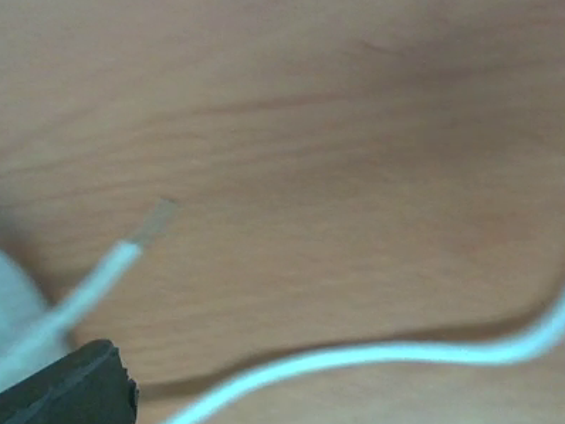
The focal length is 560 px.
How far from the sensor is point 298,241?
18.7 centimetres

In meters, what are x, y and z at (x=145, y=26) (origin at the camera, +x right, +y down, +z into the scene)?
(-0.051, -0.070, 0.211)

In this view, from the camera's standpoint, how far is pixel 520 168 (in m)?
0.16

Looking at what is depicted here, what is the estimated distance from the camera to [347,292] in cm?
18.1

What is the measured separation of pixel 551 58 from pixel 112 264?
0.17 meters

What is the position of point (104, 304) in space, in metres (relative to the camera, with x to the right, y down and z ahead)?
(-0.064, 0.033, 0.212)

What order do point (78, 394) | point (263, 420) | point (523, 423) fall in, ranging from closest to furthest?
point (78, 394)
point (523, 423)
point (263, 420)

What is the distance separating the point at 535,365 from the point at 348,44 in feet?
0.39

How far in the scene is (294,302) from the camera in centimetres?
18.7

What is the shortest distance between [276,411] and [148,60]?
13.3cm

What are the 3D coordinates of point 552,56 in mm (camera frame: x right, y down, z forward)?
(84, -48, 161)

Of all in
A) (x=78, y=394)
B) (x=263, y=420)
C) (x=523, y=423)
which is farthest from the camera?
(x=263, y=420)

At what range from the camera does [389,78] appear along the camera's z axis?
17.8 centimetres

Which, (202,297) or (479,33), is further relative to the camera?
(202,297)

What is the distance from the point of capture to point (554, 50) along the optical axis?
6.31 inches

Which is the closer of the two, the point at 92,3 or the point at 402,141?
the point at 402,141

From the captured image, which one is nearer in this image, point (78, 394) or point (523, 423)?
point (78, 394)

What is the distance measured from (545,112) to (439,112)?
33mm

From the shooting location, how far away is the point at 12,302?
203mm

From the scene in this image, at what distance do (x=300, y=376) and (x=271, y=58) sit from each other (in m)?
0.11

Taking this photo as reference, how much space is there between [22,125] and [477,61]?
17.4 centimetres

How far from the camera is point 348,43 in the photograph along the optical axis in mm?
183

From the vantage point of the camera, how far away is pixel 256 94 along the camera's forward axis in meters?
0.19
